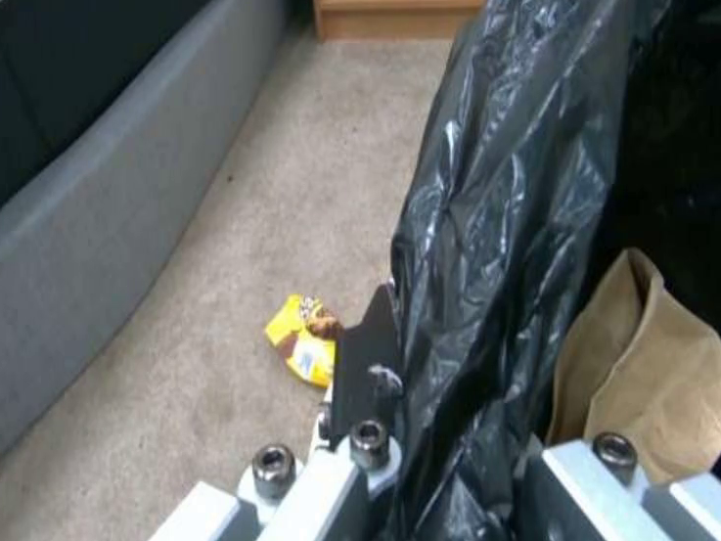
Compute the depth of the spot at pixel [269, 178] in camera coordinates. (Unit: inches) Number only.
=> 32.3
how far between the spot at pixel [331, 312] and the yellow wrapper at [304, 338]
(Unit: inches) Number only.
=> 1.6
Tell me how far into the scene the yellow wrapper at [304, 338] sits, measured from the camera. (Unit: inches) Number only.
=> 22.0
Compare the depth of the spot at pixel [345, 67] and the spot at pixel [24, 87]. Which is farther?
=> spot at pixel [345, 67]
